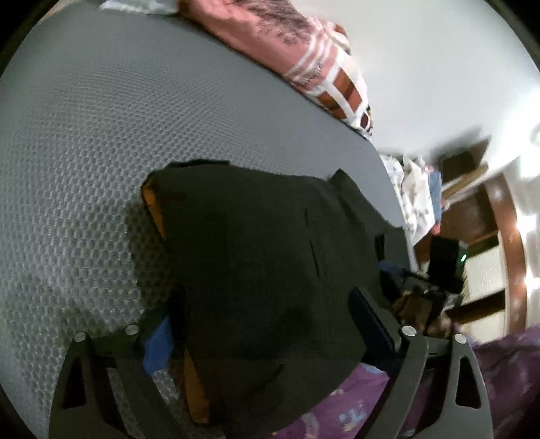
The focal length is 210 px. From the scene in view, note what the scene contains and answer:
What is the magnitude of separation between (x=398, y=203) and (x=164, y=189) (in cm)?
89.0

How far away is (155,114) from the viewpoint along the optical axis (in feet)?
0.446

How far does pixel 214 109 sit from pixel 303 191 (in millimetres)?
128

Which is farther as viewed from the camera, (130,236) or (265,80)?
(265,80)

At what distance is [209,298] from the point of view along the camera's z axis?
9.8 centimetres

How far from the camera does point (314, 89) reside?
37.7 centimetres

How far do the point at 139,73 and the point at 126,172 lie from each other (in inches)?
4.78

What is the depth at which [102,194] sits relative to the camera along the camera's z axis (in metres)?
0.095

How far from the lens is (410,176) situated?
3.455 ft

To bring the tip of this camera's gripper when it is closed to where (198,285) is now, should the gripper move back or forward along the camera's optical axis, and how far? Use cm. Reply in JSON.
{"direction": "back", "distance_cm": 3.5}

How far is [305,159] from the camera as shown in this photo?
0.923 feet

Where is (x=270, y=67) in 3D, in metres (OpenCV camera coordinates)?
(0.001, -0.314, 0.323)

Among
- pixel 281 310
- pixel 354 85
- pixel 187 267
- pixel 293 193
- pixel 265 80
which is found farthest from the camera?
pixel 354 85

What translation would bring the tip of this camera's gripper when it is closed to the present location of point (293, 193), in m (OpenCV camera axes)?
(0.019, -0.062, 0.036)

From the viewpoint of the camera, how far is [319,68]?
0.329m

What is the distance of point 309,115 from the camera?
36.8cm

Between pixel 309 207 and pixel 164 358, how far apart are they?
0.155 meters

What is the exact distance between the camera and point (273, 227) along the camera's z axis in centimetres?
13.4

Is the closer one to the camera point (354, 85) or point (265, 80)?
point (265, 80)

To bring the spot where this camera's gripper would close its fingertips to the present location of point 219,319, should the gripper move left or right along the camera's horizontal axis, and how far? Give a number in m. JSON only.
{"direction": "left", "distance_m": 0.026}

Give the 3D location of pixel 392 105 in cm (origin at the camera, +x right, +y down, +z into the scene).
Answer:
(54.6, -54.6, 70.3)

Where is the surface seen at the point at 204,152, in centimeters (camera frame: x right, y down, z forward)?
(-5.6, -6.3, 16.2)

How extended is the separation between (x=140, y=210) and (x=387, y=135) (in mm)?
1210

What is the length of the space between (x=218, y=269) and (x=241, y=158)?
12.4 centimetres

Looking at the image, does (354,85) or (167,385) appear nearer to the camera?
(167,385)

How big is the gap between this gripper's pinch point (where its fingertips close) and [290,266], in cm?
1.7

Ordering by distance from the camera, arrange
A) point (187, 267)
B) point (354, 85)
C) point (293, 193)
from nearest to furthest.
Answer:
point (187, 267) < point (293, 193) < point (354, 85)
